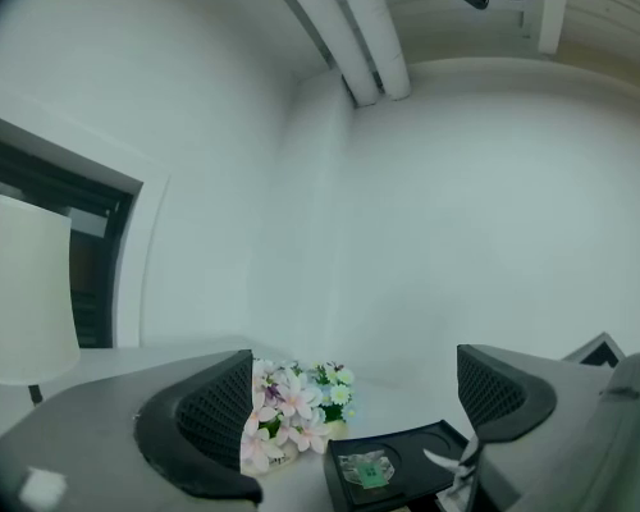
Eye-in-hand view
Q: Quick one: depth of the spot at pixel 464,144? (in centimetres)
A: Roughly 74 centimetres.
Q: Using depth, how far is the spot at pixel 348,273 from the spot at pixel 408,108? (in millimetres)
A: It comes to 1088 millimetres.
